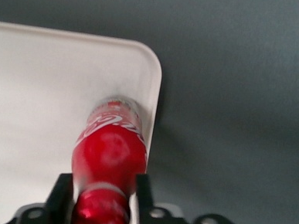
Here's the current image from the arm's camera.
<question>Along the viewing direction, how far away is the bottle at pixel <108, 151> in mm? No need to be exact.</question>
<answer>167 millimetres</answer>
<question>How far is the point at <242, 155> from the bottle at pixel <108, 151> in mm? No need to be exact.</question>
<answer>190 millimetres</answer>
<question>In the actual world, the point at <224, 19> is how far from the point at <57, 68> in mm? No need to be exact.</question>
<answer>182 millimetres</answer>
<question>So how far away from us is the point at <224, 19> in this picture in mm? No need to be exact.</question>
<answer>309 millimetres</answer>
